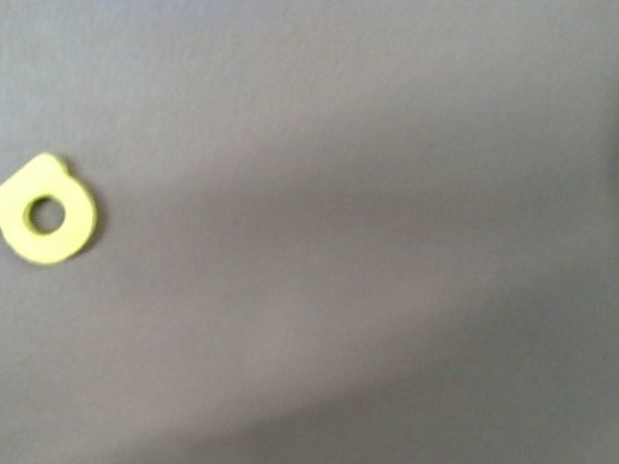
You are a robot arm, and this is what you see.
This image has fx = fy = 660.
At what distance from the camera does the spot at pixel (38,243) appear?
Around 0.173 m.
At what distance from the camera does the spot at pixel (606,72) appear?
Around 0.196 m.
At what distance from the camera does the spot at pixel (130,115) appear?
Around 0.180 m.
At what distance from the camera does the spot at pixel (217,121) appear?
Around 0.183 m.
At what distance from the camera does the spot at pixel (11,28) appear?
Around 0.173 m.
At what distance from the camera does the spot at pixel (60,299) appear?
Around 0.183 m.
